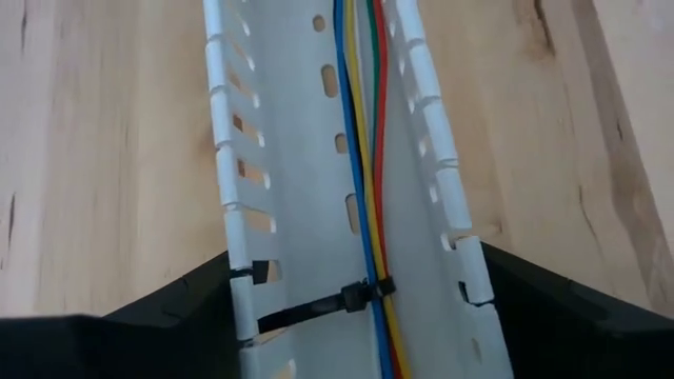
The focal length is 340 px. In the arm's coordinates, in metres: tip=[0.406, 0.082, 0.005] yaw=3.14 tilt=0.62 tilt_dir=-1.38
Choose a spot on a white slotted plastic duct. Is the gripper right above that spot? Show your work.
White slotted plastic duct: pixel (348, 200)
Spot straight below the gripper: (371, 252)
Gap right in the picture: about -0.007 m
Gap up in the picture: about 0.017 m
Picture right, in the arm's axes = (cos(yaw), sin(yaw)) = (cos(3.14), sin(3.14)) = (-1.000, 0.002)
Picture up, in the arm's axes = (-sin(yaw), cos(yaw)) = (-0.002, -1.000)
Move = gap right * picture right + gap up * picture up = -0.007 * (-1.000, 0.002) + 0.017 * (-0.002, -1.000) = (0.007, -0.017) m
New position = tip + move = (0.406, 0.082) + (0.007, -0.017) = (0.413, 0.065) m
Distance to move = sqrt(0.007^2 + (-0.017)^2) = 0.018 m
Lined up (within 0.02 m)? 0.018 < 0.02, so yes
